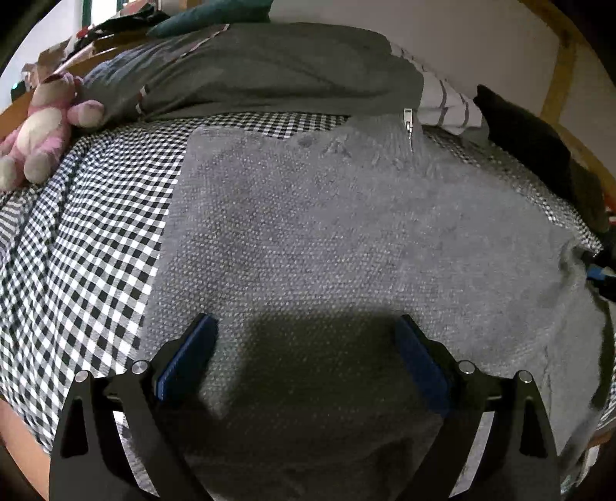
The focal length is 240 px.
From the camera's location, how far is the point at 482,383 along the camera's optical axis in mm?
56

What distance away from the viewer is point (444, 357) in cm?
7.5

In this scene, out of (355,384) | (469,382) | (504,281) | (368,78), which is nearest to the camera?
(469,382)

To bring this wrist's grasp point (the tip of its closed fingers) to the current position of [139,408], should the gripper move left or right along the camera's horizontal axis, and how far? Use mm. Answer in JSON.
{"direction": "left", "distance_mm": 50}

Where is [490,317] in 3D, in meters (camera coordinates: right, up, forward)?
(0.138, -0.046, 0.133)

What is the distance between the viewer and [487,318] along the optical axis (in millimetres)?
133

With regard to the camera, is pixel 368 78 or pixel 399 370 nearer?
pixel 399 370

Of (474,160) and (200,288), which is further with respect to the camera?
(474,160)

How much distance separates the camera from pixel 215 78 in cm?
31.7

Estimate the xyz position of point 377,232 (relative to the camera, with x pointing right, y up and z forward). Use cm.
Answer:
(5.2, 1.7, 16.6)

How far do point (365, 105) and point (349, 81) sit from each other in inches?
2.16

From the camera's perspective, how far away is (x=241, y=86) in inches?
12.70

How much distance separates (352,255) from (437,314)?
70mm

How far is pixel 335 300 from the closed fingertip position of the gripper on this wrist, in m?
0.020

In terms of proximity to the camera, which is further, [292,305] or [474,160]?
[474,160]

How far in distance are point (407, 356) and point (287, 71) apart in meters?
0.445

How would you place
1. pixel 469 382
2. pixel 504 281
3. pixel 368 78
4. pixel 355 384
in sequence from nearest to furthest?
pixel 469 382
pixel 355 384
pixel 504 281
pixel 368 78

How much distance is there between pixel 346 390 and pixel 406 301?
0.067 m

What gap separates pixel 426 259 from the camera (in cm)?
15.6

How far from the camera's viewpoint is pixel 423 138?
279 millimetres

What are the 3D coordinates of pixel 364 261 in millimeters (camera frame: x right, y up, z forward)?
(38, -4, 150)

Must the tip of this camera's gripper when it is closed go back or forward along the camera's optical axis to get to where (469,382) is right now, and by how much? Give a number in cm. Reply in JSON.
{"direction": "back", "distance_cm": 7.2}

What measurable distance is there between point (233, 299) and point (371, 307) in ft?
0.260

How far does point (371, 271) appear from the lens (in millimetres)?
146

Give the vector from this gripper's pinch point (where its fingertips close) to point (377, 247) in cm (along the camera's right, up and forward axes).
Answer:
(4.9, 4.0, 2.7)

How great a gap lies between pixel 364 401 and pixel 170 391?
89 millimetres

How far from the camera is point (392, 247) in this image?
159 millimetres
